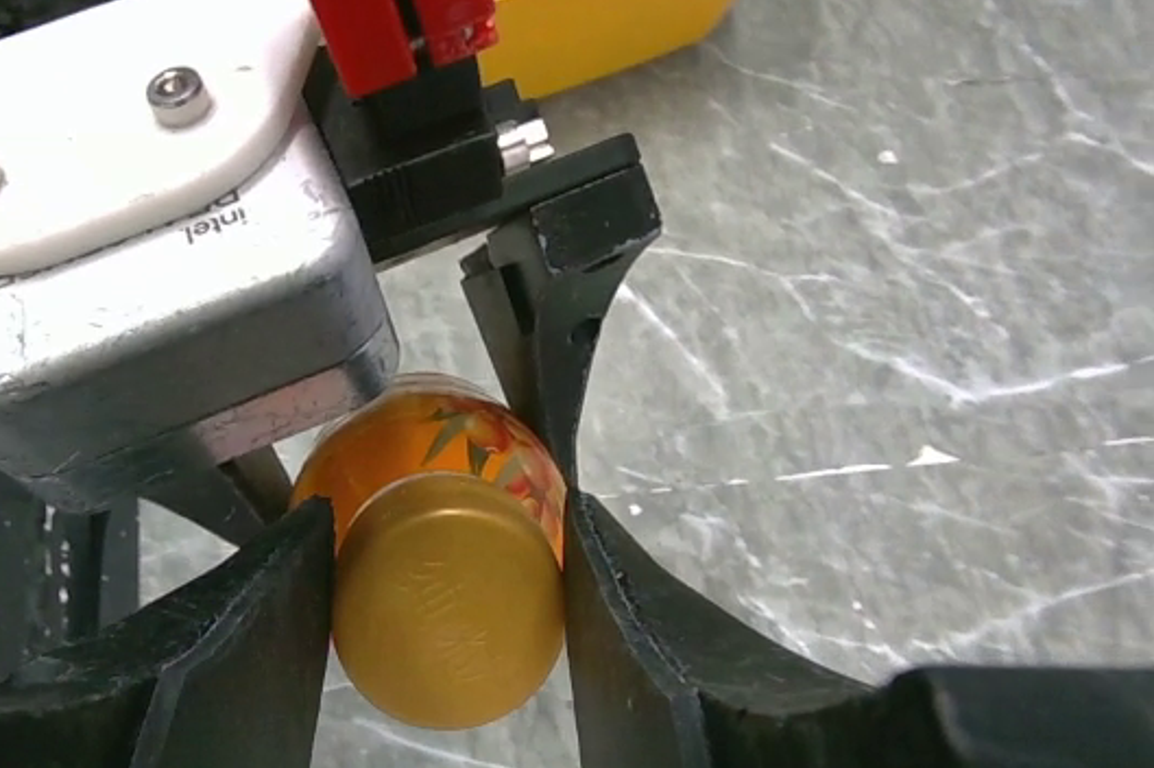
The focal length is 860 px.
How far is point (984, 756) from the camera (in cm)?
3.2
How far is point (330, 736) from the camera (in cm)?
41.5
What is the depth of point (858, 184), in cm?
49.2
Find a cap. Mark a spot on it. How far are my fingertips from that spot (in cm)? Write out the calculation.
Where the fingertips would meet: pixel (445, 514), depth ≈ 14.9 cm
Cap: pixel (448, 585), depth ≈ 14.0 cm
Ahead = object depth - fingertip depth = 14.0 - 14.9 = -0.9 cm
Right of the fingertips ≈ 0.1 cm
Down from the fingertips ≈ 1.1 cm
Distance = sqrt(ahead^2 + right^2 + down^2) = sqrt((-0.9)^2 + 0.1^2 + 1.1^2) = 1.4 cm
